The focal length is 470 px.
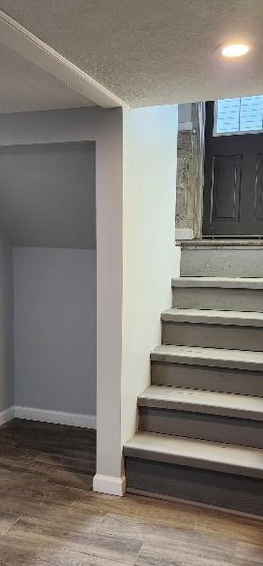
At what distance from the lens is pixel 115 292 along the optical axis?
2.49 meters

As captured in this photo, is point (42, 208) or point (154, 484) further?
point (42, 208)

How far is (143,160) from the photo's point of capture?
108 inches

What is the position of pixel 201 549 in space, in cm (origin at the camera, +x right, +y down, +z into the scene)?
(32, 121, 209)

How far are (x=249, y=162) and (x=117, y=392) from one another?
2.88m

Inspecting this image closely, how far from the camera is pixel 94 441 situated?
3264mm

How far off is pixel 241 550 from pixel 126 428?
0.84m

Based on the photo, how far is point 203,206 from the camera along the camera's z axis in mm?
4661

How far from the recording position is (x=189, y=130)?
455 centimetres

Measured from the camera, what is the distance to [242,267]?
353 cm

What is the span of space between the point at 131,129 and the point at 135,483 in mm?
1924

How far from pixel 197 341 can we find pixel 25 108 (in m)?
1.75

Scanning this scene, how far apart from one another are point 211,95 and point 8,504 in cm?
231

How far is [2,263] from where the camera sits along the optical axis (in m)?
3.58

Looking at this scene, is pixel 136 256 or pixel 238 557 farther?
pixel 136 256

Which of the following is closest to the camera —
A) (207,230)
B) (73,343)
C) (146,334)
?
(146,334)

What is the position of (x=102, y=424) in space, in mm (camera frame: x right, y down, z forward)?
(-158, 779, 2577)

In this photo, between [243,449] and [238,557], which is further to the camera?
[243,449]

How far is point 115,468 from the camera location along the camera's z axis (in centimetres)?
256

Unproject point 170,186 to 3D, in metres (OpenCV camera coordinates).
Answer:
(0.28, -0.68, 3.35)

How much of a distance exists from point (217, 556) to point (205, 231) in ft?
10.4

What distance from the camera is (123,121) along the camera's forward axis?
2.42 metres

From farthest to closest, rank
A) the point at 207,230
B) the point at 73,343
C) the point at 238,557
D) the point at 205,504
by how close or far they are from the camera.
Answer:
1. the point at 207,230
2. the point at 73,343
3. the point at 205,504
4. the point at 238,557
